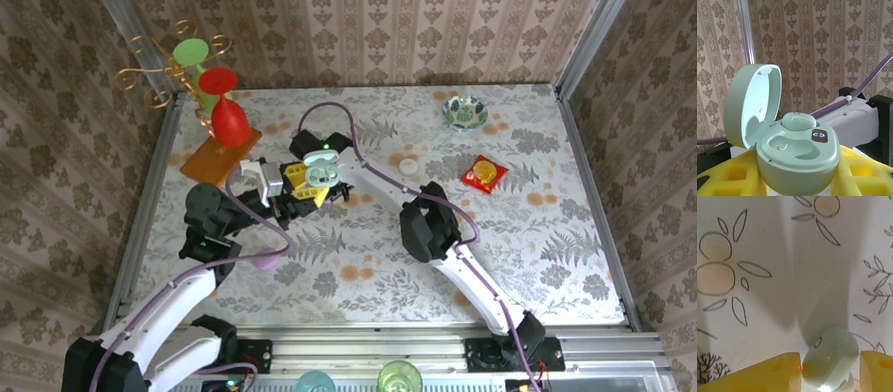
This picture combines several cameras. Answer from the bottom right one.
How wide should I open the fingers to get around the pale-green earbud located at (832,361) (millimetres)?
16

The pale-green earbud located at (832,361), length end to end (millimetres)?
22

